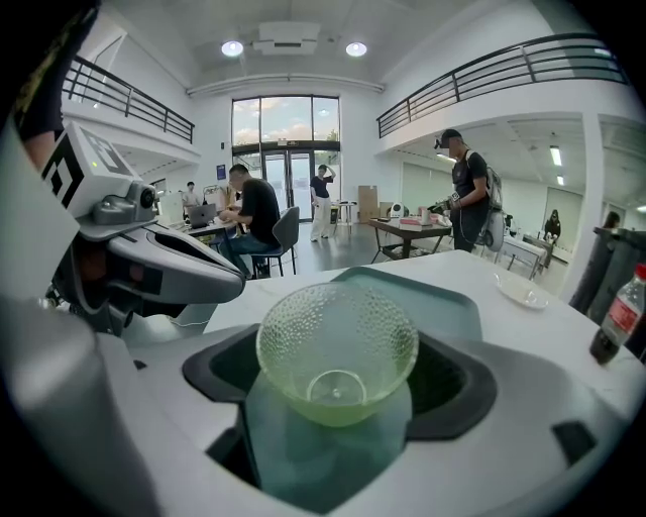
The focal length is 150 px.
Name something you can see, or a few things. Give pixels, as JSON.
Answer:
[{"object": "bumpy green cup", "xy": [337, 348]}]

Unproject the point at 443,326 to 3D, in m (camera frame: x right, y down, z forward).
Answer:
(0.165, 0.101, 0.175)

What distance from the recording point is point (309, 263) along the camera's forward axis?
228.6 centimetres

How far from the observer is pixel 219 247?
1.330 meters

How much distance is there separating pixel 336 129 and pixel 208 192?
14.927 ft

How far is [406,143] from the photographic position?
320.9 cm

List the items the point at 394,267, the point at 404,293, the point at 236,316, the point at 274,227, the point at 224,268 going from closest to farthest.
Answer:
the point at 224,268
the point at 236,316
the point at 404,293
the point at 394,267
the point at 274,227

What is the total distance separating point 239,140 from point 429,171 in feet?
22.861

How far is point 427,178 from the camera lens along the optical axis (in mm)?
5091

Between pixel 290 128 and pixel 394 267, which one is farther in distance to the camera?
pixel 290 128

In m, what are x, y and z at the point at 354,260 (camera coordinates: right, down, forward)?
(0.419, 0.063, 2.331)

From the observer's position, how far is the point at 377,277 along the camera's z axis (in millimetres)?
307

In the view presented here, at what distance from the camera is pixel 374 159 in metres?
4.591

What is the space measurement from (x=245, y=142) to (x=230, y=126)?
0.727 meters

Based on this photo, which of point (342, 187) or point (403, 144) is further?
point (342, 187)

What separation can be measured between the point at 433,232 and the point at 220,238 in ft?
8.594

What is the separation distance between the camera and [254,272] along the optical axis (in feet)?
5.528

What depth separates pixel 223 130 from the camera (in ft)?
11.027
